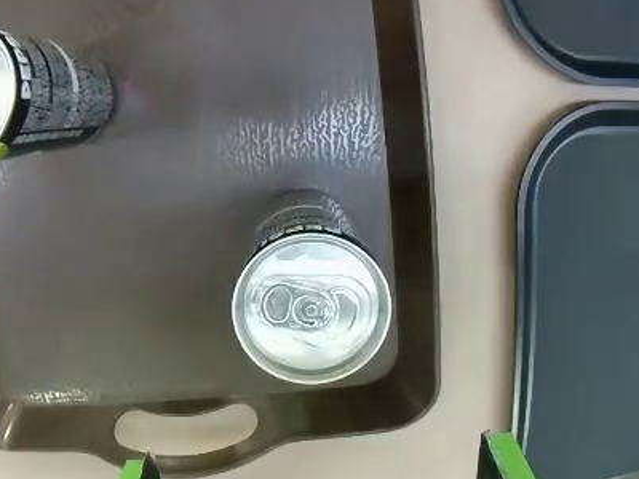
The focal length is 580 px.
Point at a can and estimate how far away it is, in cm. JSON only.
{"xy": [312, 299], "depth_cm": 18.5}
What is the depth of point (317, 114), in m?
0.281
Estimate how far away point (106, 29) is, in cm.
26.8
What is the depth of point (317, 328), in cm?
18.7
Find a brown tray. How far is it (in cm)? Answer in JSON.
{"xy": [77, 269], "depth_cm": 30.5}
